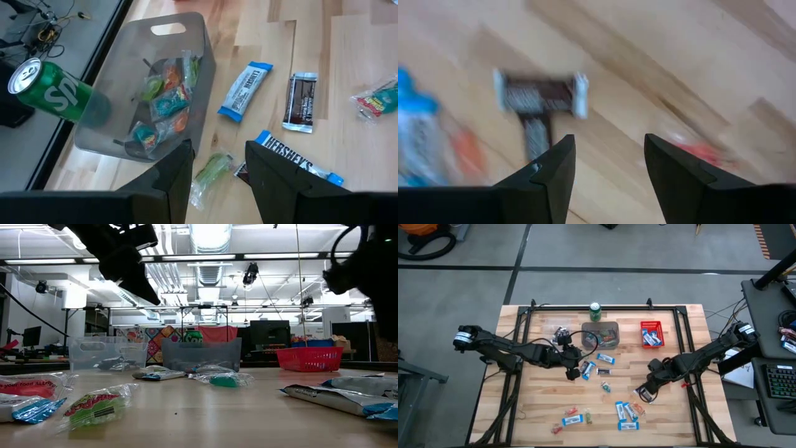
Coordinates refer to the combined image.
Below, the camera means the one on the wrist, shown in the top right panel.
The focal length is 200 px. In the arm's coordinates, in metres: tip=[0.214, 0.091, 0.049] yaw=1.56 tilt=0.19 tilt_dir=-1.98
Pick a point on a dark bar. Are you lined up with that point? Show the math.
Dark bar: pixel (540, 95)
Spot straight below the gripper: (622, 113)
Offset right in the picture ≈ -0.062 m
Offset up in the picture ≈ 0.014 m
Picture right, in the arm's axes = (cos(yaw), sin(yaw)) = (cos(1.56), sin(1.56)) = (0.011, 1.000)
Picture up, in the arm's axes = (-sin(yaw), cos(yaw)) = (-1.000, 0.011)
Move = offset right · picture right + offset up · picture up = -0.062 · (0.011, 1.000) + 0.014 · (-1.000, 0.011) = (-0.015, -0.062) m
New position = tip + move = (0.214, 0.091) + (-0.015, -0.062) = (0.199, 0.029) m
Length of the move = √((-0.015)² + (-0.062)²) = 0.064 m
Lined up (within 0.02 m)? 0.064 ≥ 0.02, so no
